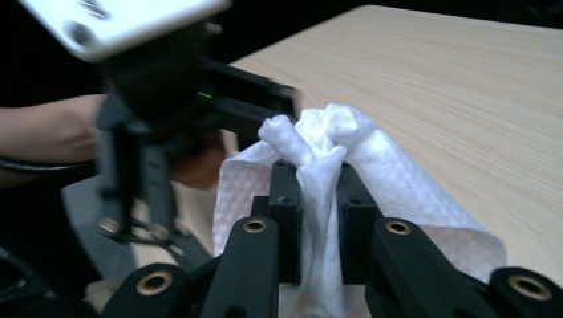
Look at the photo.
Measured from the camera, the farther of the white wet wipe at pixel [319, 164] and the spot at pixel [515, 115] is the spot at pixel [515, 115].
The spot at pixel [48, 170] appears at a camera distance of 25.9 centimetres.
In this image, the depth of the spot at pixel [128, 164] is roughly 14.5 centimetres.
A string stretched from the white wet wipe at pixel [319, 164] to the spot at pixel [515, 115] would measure 31.1 centimetres.
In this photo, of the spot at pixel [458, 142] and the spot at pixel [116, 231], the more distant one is the spot at pixel [458, 142].
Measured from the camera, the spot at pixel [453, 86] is 35.1 centimetres away.
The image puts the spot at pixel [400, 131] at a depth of 30.8 centimetres.
